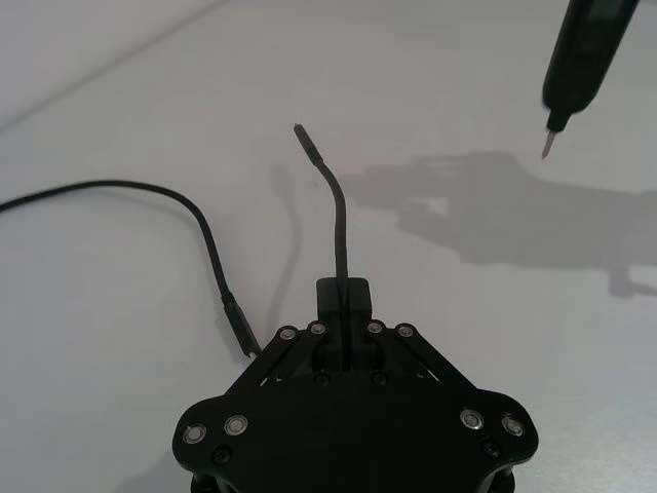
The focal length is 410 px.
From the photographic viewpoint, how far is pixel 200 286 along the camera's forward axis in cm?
23.1

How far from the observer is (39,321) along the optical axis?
20.8cm

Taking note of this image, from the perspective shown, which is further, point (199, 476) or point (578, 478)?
point (578, 478)

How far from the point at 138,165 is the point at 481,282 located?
0.823 feet

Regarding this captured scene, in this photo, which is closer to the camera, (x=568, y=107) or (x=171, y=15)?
(x=568, y=107)

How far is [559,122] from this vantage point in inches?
8.13

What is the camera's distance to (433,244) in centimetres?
25.3

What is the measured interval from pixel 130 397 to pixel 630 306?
260mm

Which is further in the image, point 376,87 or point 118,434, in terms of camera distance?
point 376,87

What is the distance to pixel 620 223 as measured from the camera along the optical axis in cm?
25.7

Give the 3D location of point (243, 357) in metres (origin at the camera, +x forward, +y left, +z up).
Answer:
(0.204, 0.042, -0.056)

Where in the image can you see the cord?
[339, 220]

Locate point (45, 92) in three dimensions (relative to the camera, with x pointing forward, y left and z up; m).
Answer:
(0.351, 0.247, 0.136)

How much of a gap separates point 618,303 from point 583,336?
33 mm

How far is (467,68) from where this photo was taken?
0.42m

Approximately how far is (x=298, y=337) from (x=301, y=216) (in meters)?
0.14

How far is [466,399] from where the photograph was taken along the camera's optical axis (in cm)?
10.6

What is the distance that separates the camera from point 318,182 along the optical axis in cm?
30.0
